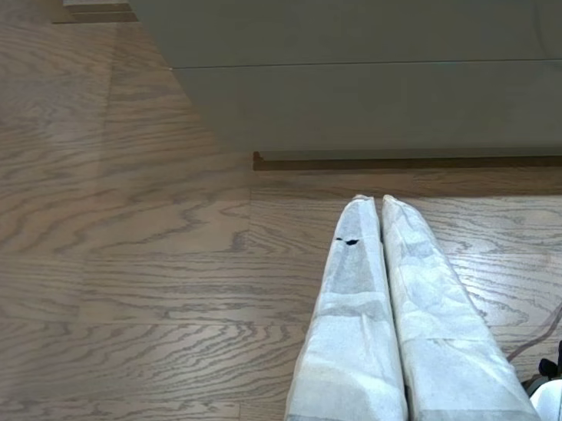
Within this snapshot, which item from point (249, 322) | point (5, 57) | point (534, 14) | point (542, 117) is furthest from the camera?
point (5, 57)

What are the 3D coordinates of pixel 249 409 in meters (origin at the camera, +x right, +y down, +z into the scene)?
(-0.051, 0.338, 0.838)

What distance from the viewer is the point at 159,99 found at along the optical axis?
1056mm

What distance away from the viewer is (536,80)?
24.56 inches

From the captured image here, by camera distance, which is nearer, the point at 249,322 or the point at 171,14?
the point at 171,14

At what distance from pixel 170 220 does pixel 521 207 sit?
25.61 inches

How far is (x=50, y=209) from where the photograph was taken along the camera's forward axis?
1.01 metres

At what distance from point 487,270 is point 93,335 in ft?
2.33

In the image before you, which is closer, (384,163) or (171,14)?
(171,14)

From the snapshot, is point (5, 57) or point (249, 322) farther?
point (5, 57)

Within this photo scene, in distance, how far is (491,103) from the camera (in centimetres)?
68.6

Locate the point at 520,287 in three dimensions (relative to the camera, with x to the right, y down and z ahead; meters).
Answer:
(0.421, 0.134, 0.832)

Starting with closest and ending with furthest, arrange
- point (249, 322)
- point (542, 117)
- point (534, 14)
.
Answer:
1. point (534, 14)
2. point (542, 117)
3. point (249, 322)

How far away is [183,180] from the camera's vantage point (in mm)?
990

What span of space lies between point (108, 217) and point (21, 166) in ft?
0.71

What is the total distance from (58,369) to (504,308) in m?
0.79

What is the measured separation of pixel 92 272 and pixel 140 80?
404 mm

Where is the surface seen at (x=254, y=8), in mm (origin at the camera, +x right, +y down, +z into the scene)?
(-25, -208, 533)

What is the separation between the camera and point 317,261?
882mm

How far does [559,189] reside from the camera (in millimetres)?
876

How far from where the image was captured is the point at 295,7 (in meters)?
0.53

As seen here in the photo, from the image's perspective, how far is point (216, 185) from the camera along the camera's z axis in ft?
3.21

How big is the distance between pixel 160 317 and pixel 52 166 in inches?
15.02
